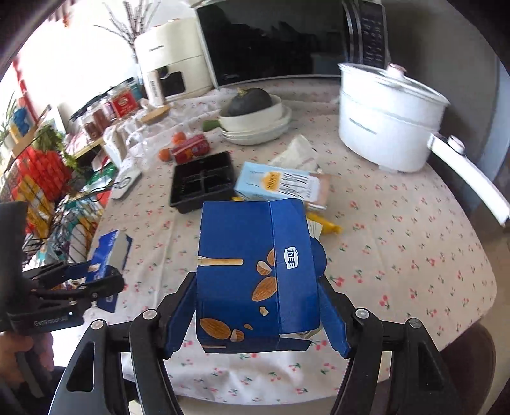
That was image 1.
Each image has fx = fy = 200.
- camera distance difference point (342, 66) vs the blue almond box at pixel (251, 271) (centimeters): 13.7
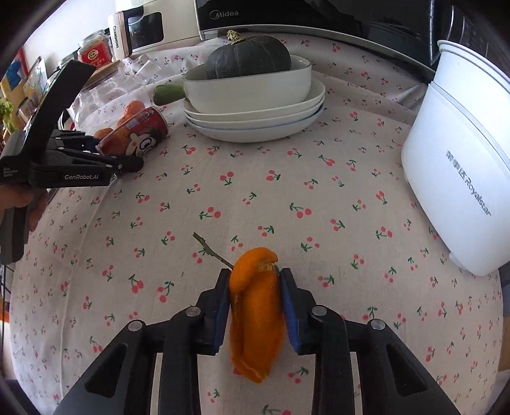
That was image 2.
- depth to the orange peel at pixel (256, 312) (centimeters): 9.2
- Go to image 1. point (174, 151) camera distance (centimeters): 37.8
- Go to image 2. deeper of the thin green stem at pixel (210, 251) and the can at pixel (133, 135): can
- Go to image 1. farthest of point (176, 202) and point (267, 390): point (176, 202)
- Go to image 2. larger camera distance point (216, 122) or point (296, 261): point (216, 122)
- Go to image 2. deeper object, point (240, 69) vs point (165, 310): point (240, 69)
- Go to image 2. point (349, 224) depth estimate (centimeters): 14.9
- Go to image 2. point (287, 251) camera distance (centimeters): 13.8
